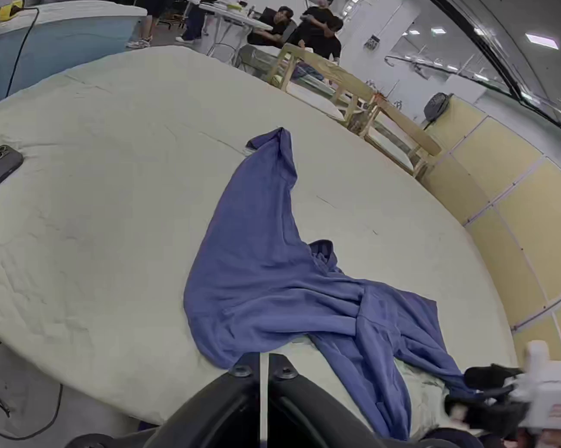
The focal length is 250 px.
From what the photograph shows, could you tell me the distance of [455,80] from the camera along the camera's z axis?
2682mm

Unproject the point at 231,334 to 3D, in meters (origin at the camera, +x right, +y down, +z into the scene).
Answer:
(-0.053, 0.121, 0.247)

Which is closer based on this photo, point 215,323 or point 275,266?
point 215,323

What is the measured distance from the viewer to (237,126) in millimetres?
561

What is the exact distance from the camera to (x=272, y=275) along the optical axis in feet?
1.07

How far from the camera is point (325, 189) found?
22.19 inches

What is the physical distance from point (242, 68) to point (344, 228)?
1.97 metres

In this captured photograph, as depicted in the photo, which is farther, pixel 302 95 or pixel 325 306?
pixel 302 95

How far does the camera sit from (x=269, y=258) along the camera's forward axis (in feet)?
1.13

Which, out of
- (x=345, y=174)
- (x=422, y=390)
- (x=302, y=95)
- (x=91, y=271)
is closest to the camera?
(x=91, y=271)

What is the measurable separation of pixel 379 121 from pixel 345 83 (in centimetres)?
104.6

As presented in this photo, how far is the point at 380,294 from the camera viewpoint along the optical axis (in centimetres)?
40.2

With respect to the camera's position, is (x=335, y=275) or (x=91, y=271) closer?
(x=91, y=271)

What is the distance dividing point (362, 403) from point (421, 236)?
2.055 feet

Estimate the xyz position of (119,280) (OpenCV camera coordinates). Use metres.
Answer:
(-0.174, 0.058, 0.223)

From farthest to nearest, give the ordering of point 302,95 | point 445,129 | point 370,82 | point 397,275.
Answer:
point 370,82, point 445,129, point 302,95, point 397,275

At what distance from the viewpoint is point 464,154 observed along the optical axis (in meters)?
2.02

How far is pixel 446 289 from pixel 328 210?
17.72 inches

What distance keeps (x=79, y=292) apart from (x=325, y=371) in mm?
303

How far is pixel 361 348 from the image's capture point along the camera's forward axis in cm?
29.9

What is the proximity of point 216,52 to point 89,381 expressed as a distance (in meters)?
2.12

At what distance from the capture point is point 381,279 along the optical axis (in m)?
0.46

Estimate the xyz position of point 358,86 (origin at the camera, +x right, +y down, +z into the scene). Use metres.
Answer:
(0.409, -0.724, 1.122)
